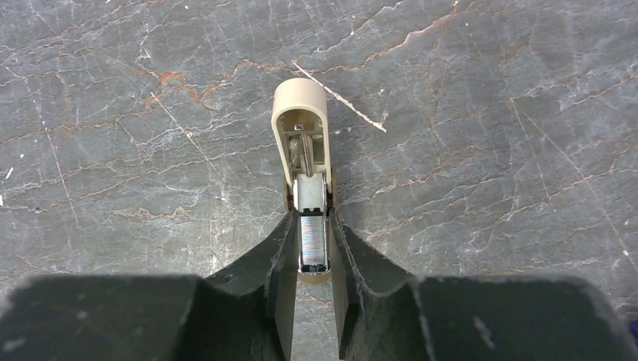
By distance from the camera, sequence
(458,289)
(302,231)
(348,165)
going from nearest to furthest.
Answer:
(458,289) → (302,231) → (348,165)

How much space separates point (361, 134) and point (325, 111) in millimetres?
69

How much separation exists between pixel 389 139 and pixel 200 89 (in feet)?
0.384

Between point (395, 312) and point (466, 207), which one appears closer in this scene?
point (395, 312)

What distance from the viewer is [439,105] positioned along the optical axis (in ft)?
0.618

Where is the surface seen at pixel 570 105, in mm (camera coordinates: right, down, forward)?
(145, -43, 184)

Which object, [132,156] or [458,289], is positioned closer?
[458,289]

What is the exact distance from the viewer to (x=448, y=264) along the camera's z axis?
7.25 inches

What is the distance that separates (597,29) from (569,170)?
0.083 meters

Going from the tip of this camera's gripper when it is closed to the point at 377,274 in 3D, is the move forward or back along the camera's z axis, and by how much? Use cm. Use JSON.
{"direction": "back", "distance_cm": 7.1}

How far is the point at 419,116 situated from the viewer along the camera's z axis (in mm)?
189

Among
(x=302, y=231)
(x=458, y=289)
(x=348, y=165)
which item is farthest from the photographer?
(x=348, y=165)

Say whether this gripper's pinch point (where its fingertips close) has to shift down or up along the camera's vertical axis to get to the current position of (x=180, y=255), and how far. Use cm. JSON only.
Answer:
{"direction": "down", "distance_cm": 2.7}

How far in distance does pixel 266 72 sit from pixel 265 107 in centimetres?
2.1

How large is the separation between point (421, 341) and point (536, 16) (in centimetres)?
22.4

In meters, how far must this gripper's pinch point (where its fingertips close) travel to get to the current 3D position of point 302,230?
0.022

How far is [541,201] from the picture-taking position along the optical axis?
0.600 ft

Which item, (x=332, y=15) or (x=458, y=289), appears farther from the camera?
(x=332, y=15)

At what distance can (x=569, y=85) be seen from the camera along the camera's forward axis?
18.5 centimetres

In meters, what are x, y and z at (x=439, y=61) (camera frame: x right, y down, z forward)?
(0.071, -0.070, 0.189)

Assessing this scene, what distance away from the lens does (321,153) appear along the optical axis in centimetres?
15.1

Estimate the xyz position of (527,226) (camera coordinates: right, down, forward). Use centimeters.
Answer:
(11.9, 2.6, 18.3)

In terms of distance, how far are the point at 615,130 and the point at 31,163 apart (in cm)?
34.7

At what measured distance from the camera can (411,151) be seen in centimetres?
18.8

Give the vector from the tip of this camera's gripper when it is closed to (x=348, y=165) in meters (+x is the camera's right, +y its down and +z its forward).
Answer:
(0.020, -0.026, 0.040)

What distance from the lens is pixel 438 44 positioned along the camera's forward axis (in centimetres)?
19.0

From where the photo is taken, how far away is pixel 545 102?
0.185m
